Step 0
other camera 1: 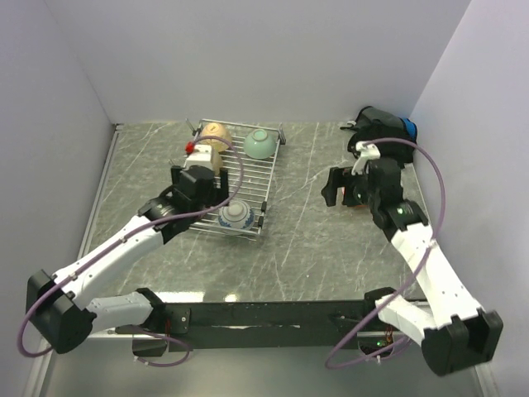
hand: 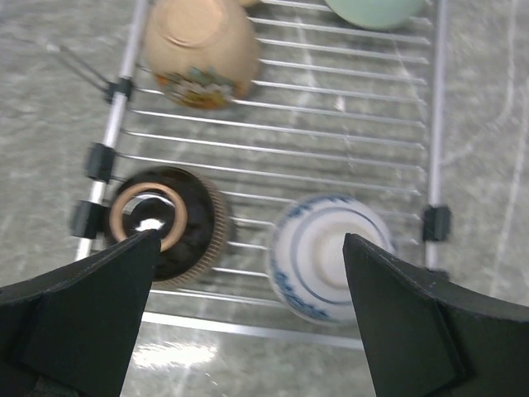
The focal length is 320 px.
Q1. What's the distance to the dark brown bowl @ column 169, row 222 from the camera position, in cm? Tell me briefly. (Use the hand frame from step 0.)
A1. Close to 24.1 centimetres.

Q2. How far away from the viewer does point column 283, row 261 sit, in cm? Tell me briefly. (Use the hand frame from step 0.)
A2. Roughly 26.0 centimetres from the viewpoint.

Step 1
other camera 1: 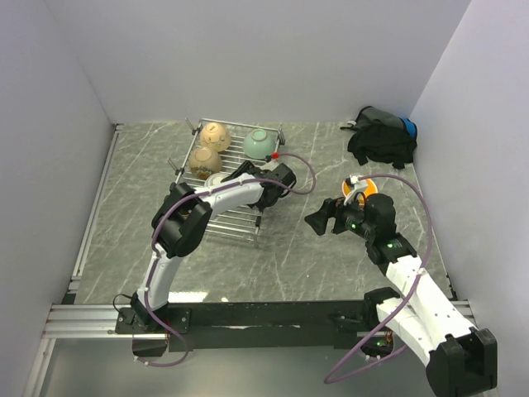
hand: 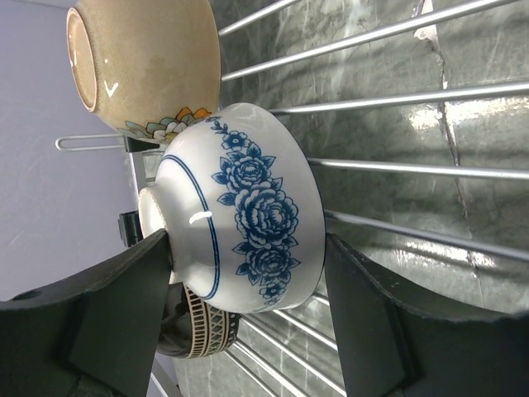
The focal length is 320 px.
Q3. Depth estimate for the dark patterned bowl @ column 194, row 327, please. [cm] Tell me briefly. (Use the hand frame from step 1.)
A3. Roughly 21.7 centimetres from the viewpoint.

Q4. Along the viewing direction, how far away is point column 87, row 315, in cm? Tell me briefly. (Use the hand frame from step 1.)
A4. 7.7 centimetres, roughly.

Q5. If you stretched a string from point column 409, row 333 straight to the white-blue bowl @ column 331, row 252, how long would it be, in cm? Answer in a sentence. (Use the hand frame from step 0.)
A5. They're about 16.1 centimetres apart.

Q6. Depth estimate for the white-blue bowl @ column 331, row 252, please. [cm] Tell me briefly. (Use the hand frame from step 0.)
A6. Approximately 24.2 centimetres.

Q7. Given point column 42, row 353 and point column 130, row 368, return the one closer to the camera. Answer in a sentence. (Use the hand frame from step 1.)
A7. I'd say point column 42, row 353.

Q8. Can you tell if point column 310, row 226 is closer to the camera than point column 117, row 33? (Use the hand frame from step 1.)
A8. Yes

